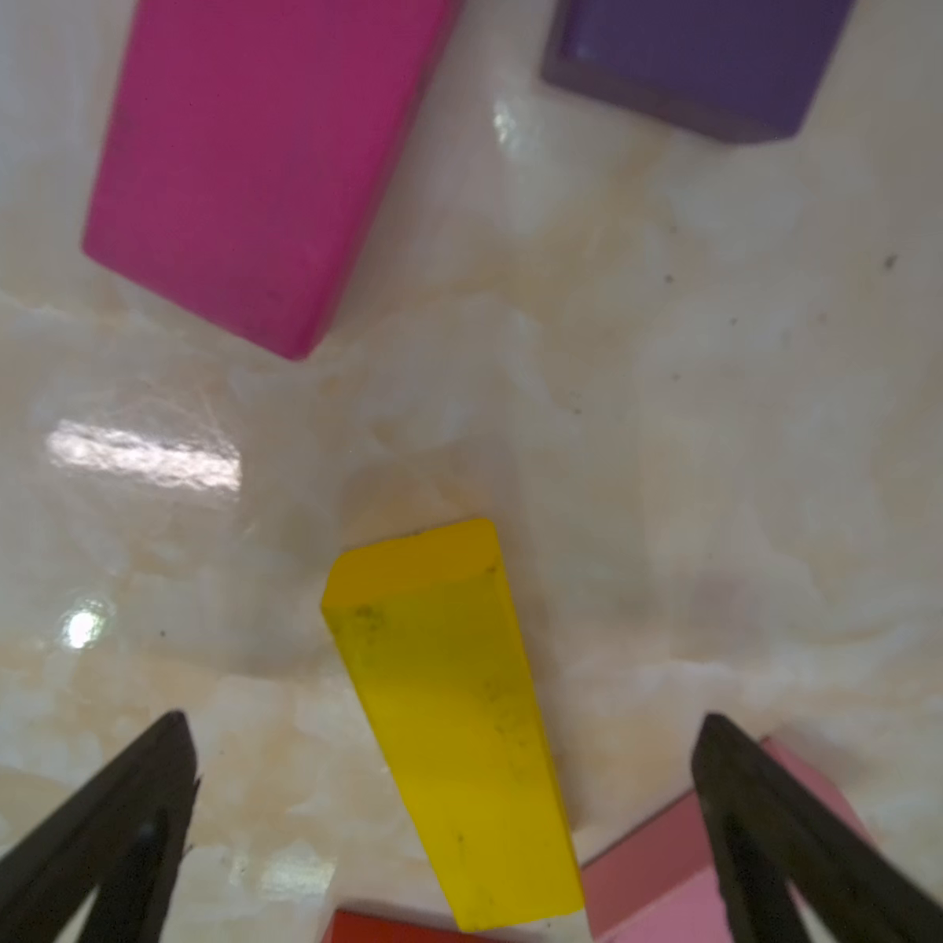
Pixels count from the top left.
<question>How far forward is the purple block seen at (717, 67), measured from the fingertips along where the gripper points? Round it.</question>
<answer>About 0.01m.</answer>
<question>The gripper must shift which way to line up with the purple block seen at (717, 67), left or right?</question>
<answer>Right.</answer>
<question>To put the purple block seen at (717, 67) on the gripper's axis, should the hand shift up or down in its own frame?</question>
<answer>Up.</answer>
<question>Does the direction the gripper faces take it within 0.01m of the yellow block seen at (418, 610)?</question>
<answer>Nope.</answer>
